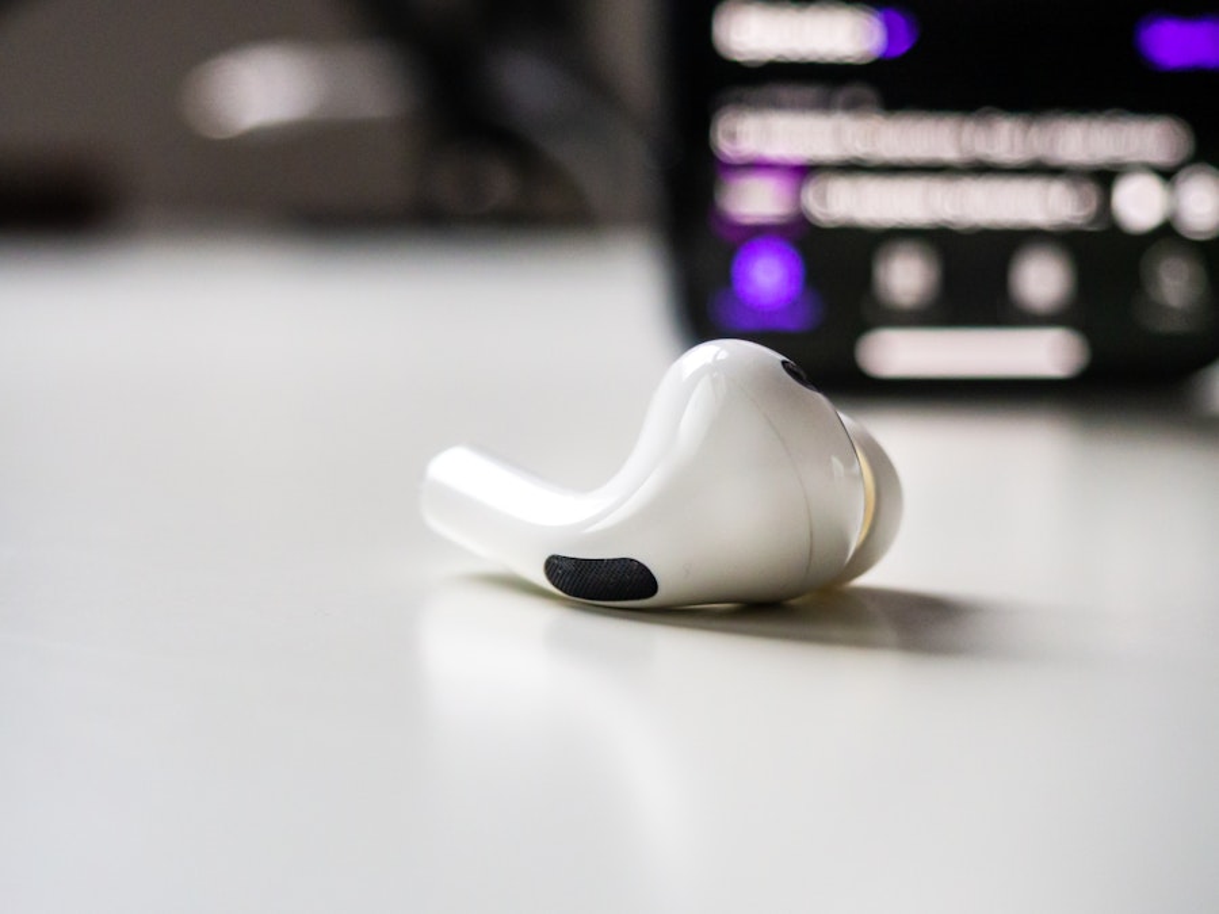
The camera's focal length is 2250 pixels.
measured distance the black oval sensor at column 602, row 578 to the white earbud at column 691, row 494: 0.8 centimetres
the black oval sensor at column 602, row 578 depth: 13.3 centimetres
